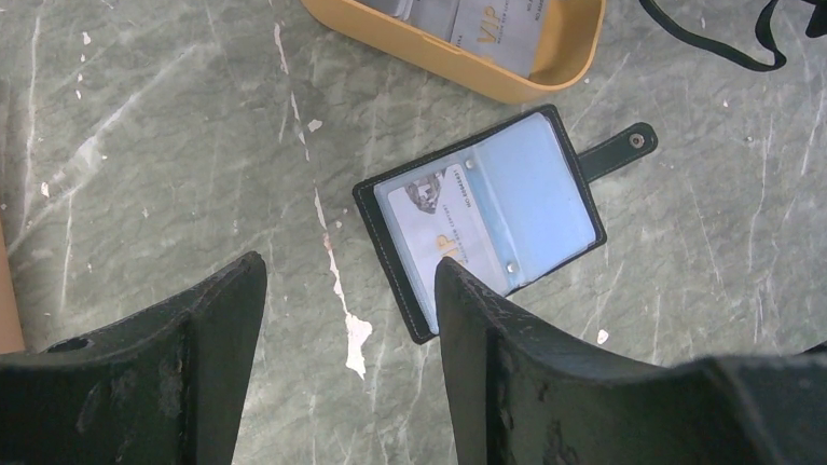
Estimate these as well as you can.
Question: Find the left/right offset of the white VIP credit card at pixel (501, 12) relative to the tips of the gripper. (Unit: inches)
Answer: From here, 3.5 inches to the right.

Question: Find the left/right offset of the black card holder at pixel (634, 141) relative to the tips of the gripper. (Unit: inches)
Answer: From here, 7.8 inches to the right.

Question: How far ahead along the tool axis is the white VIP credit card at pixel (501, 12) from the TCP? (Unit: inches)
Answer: That'd be 8.1 inches.

